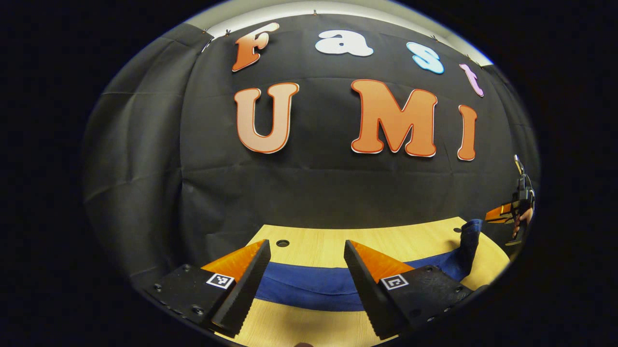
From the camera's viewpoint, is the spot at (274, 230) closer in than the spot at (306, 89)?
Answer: no
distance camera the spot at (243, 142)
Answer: 0.596 m
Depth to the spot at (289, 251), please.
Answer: 0.545 m
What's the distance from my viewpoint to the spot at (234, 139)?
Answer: 0.588 m
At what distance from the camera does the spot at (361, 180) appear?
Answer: 0.584 m
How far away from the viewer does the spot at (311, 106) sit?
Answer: 0.509 m
